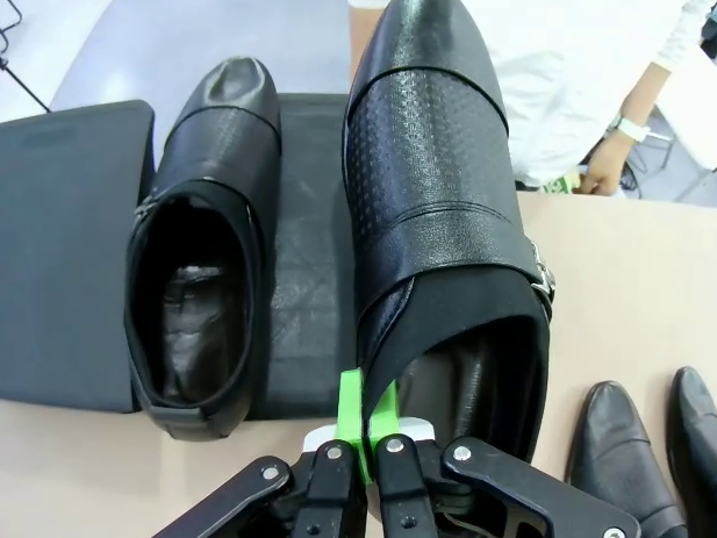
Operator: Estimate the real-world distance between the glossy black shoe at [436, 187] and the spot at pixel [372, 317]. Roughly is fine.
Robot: 2 inches
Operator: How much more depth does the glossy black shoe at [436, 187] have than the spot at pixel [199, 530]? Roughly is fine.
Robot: 2 inches
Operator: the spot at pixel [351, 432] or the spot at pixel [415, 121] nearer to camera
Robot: the spot at pixel [351, 432]
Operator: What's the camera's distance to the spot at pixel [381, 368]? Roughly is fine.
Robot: 5 inches
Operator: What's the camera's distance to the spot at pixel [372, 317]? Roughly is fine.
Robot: 5 inches
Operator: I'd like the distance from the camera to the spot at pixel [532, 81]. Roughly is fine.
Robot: 16 inches
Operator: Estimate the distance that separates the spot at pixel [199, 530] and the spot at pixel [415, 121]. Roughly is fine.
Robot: 6 inches
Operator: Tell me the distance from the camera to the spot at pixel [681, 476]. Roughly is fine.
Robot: 12 inches
